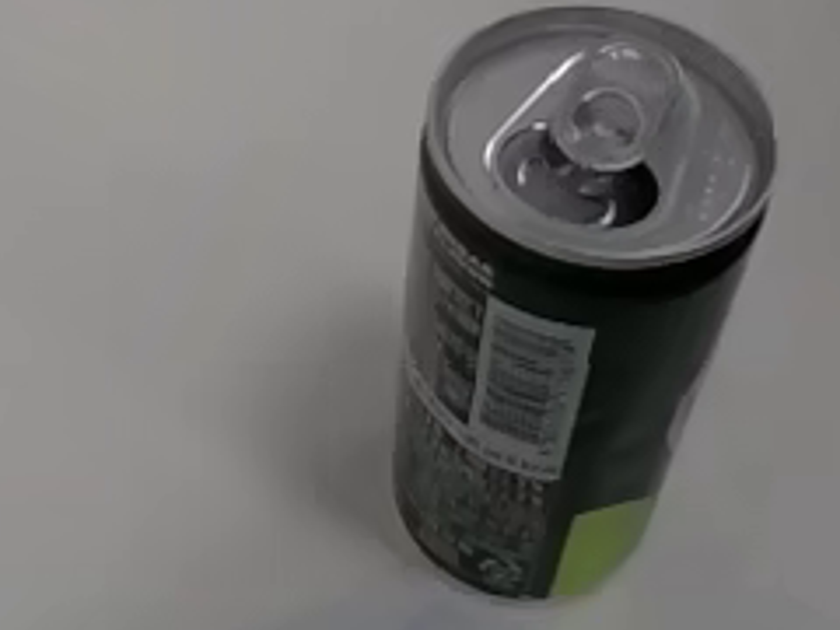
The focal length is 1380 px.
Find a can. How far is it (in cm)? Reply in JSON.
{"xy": [575, 299], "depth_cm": 19.1}
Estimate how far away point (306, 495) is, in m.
0.269
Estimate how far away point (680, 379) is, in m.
0.215
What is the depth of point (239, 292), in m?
0.301
